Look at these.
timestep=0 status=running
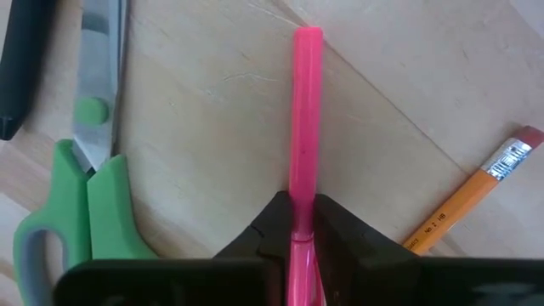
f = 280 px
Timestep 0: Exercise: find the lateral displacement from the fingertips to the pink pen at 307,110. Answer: 0.1 cm to the right.
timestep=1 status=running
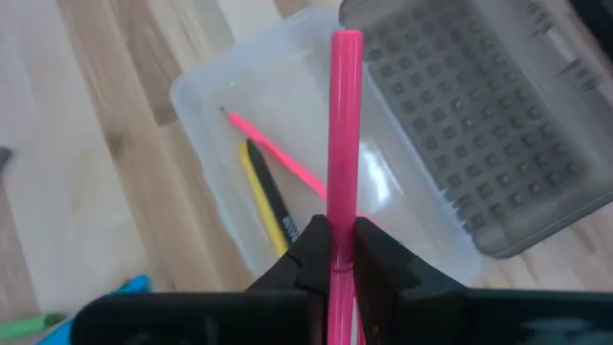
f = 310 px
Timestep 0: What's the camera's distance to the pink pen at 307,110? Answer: 9.0 cm.
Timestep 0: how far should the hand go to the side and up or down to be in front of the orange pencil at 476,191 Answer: 6.0 cm to the right and 1.0 cm up.
